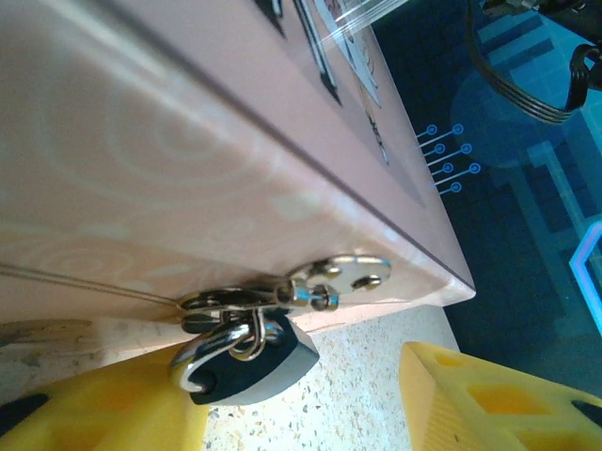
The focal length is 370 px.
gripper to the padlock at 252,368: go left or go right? left
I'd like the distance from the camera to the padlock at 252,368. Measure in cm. 7.1 centimeters
